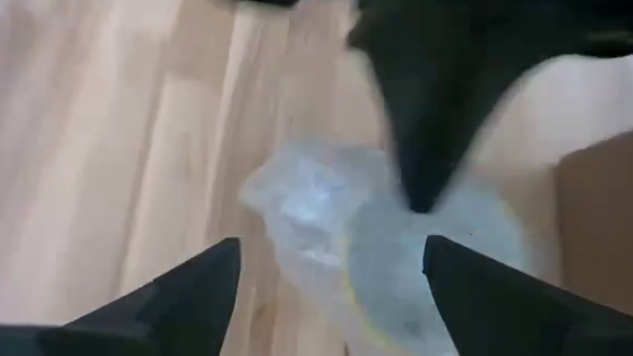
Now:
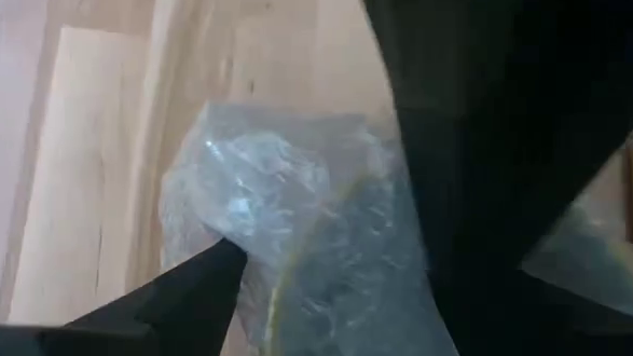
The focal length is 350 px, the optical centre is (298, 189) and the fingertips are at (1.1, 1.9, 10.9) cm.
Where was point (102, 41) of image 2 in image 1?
[192, 87]
